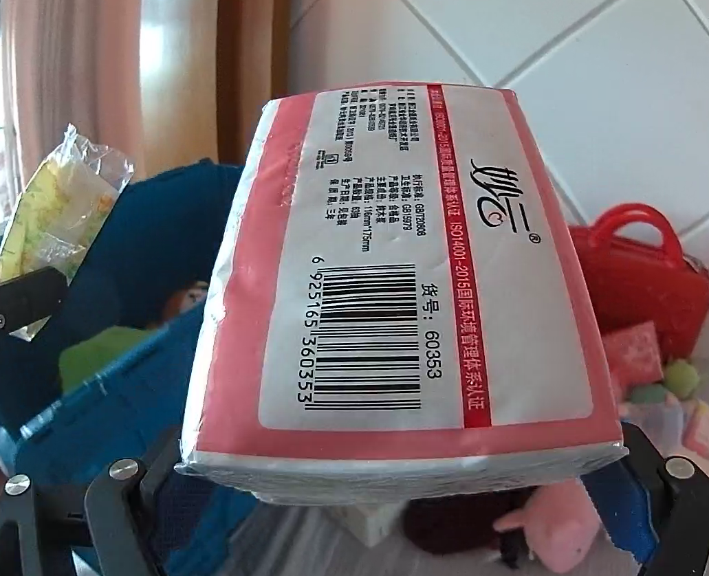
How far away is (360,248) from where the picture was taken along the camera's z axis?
89 mm

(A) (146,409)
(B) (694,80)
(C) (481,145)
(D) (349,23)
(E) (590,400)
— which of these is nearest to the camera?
(E) (590,400)

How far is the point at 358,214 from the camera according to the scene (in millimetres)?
94

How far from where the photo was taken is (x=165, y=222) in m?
0.65

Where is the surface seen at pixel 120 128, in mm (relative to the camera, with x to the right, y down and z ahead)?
(-814, -521, 1215)

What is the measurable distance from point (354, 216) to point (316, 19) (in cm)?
87.3

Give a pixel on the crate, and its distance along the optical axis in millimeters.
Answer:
(136, 397), 234 millimeters

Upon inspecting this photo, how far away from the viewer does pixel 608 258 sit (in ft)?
1.81

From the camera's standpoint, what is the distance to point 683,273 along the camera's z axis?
1.618 ft

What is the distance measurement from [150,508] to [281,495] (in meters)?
0.03

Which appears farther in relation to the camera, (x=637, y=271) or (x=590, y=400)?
(x=637, y=271)

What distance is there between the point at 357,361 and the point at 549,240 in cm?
5.0

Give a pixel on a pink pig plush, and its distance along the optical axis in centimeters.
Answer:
(555, 521), 33.3 centimeters

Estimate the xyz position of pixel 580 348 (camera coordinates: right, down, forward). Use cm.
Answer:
(4.3, 1.2, 7.4)

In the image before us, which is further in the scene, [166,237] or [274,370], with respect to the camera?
[166,237]

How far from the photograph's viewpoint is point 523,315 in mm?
78

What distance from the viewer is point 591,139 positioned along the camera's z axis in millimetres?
628

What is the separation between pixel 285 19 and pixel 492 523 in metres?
0.96

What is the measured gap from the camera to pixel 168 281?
66.9 centimetres

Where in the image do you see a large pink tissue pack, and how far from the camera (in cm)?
(404, 287), 8.3 cm
